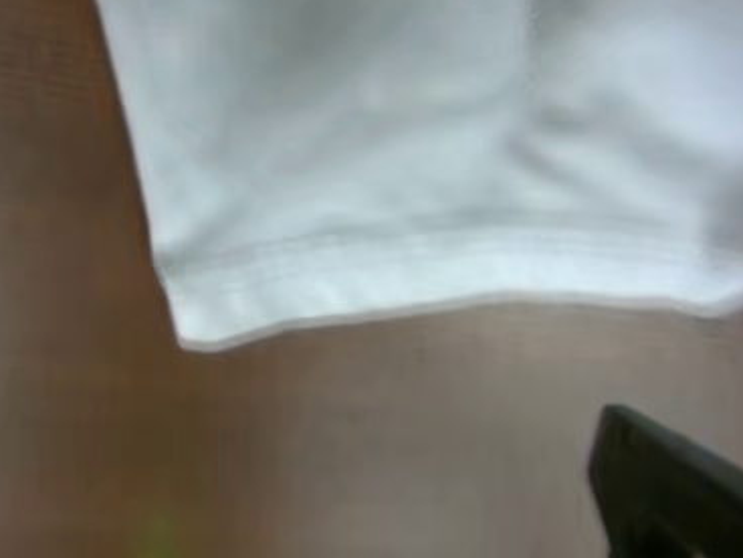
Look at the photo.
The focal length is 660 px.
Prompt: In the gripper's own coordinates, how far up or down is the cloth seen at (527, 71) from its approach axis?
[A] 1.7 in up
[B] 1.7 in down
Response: [A] 1.7 in up

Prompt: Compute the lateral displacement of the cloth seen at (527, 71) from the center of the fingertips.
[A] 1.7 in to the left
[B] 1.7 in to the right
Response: [B] 1.7 in to the right

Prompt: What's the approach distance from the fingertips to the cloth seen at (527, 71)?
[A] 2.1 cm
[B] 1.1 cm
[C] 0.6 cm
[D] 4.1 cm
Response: [D] 4.1 cm

